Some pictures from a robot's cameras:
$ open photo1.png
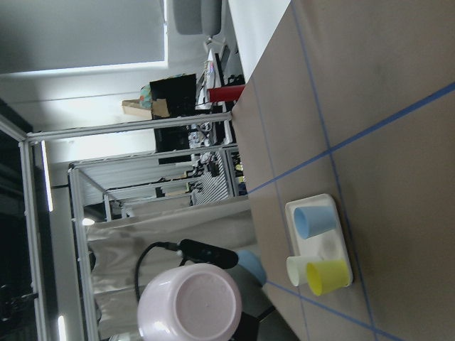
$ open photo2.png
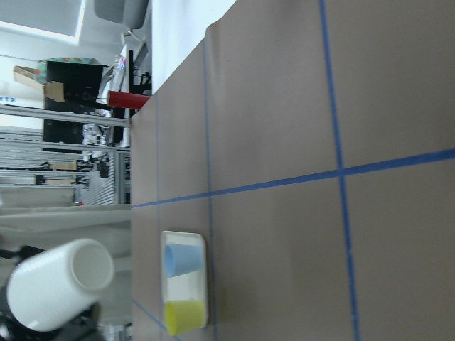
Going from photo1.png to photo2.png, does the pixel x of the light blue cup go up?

No.

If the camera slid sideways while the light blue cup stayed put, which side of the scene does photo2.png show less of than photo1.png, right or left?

Left.

